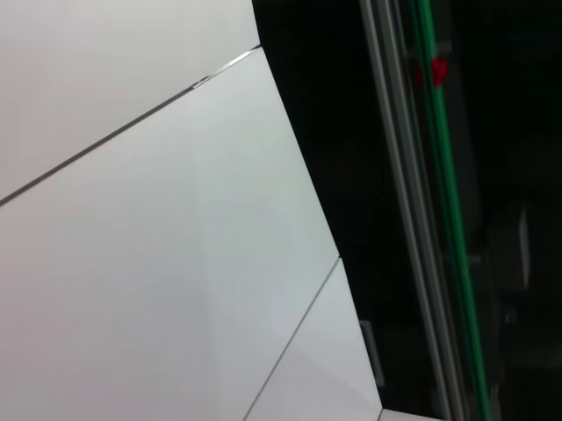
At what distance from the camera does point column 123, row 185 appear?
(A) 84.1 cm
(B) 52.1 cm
(B)
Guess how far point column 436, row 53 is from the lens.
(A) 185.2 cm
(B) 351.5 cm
(A)
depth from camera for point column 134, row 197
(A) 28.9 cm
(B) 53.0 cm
(B)
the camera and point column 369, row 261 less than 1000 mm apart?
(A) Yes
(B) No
(B)
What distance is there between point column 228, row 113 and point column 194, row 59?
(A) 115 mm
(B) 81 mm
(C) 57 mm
(B)
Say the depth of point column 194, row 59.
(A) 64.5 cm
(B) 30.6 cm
(A)
